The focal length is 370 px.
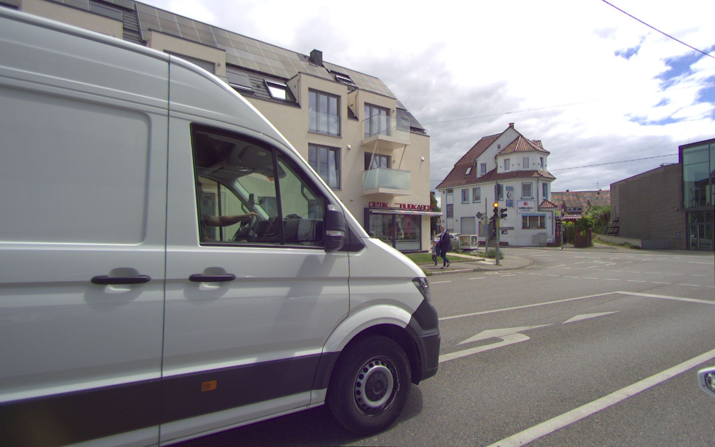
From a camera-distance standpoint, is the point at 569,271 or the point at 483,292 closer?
the point at 483,292

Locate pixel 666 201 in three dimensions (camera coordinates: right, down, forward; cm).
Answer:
(3086, -239, 3698)

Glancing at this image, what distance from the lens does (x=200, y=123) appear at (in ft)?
7.23

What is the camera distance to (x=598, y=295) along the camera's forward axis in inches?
356

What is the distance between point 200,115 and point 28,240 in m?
1.05

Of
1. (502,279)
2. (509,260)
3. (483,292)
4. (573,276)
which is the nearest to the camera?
(483,292)

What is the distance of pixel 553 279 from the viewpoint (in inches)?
475

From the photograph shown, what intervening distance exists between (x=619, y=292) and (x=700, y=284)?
377 centimetres

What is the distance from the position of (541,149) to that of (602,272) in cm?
3097

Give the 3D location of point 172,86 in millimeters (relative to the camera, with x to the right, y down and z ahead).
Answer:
(-1112, -799, 2178)

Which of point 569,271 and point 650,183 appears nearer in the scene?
point 569,271

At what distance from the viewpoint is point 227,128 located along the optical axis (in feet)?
7.54

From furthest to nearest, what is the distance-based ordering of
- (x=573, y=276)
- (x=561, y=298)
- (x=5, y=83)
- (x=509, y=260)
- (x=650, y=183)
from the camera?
(x=650, y=183), (x=509, y=260), (x=573, y=276), (x=561, y=298), (x=5, y=83)

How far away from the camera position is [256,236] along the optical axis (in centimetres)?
235

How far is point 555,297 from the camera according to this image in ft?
28.2

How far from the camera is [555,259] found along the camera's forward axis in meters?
21.4

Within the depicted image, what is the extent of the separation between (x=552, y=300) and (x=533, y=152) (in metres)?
37.0

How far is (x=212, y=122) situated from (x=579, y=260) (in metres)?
22.2

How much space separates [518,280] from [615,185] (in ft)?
147

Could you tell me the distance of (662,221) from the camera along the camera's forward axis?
3738 cm

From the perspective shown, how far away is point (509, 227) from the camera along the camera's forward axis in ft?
135

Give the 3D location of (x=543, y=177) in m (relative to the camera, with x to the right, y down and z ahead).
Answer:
(20.69, -5.23, 41.29)

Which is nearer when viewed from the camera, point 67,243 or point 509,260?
point 67,243
